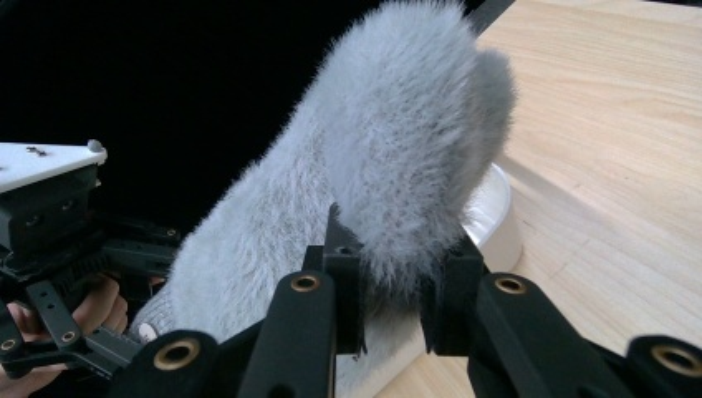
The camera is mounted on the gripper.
<question>Could you check which is nearer to the camera, the spot at (365, 155) or the spot at (530, 161)?</question>
<answer>The spot at (365, 155)</answer>
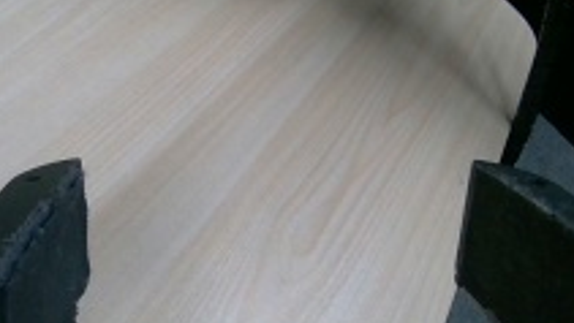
<question>Could you check which is nearer to the camera, the spot at (379, 14) or the spot at (82, 4)?</question>
<answer>The spot at (82, 4)</answer>
